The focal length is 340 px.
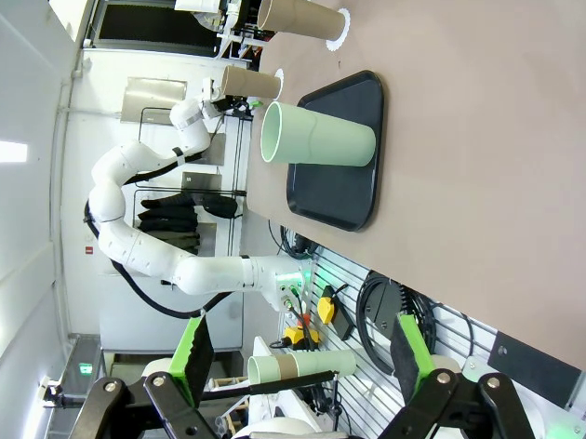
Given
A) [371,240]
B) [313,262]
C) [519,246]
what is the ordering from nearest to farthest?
[519,246], [371,240], [313,262]

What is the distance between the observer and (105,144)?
3.768 metres

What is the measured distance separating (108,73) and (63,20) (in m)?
1.002

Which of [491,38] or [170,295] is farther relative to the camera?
[170,295]

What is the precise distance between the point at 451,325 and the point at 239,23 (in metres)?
3.113

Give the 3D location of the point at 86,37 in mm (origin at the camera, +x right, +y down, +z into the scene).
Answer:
(-2776, -2486, 3488)

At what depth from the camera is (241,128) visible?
4399 mm

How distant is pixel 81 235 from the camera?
3.755 meters

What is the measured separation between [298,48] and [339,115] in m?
0.335

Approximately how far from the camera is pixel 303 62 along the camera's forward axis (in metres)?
0.761

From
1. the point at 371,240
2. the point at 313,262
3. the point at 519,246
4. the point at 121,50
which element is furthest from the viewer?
the point at 121,50

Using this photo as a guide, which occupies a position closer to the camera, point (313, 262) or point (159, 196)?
point (313, 262)

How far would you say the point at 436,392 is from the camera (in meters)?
0.084

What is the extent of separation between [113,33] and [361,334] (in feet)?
15.808

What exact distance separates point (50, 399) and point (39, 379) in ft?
11.271

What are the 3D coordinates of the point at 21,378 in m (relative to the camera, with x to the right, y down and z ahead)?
(-2.582, 1.483, 2.181)

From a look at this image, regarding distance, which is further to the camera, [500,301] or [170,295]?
[170,295]

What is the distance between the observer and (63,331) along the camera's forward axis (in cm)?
348.8

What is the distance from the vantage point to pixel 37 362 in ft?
8.602

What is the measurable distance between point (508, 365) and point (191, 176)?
13.968ft

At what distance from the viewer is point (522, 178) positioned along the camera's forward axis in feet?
0.889

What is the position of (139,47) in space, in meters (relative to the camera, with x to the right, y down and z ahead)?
(-2.072, -2.335, 3.827)

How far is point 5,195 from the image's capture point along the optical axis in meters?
2.169
